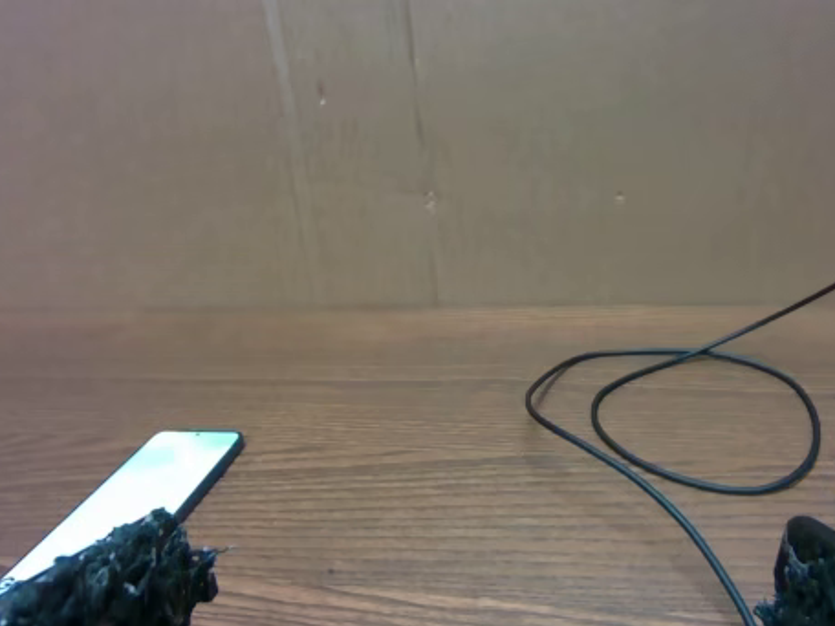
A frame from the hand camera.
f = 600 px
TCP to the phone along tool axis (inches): 10.3
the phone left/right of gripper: left
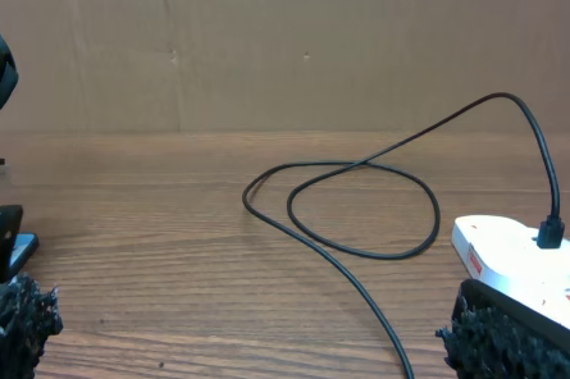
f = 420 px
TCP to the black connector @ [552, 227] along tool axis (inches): 6.8
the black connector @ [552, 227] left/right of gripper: right
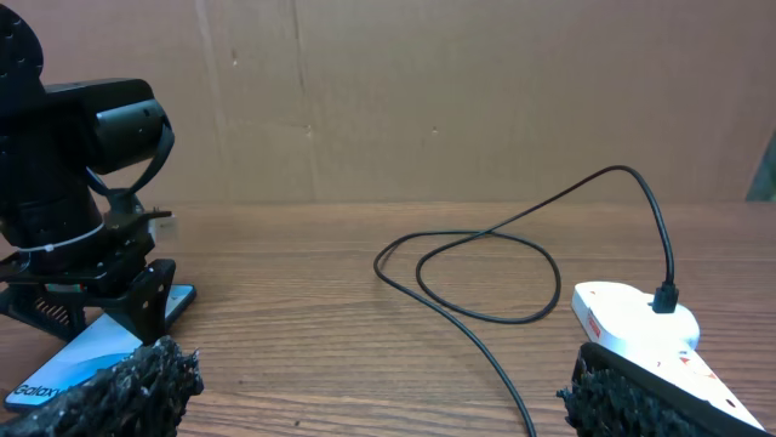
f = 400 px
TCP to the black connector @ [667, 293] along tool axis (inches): 6.8
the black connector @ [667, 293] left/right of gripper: right
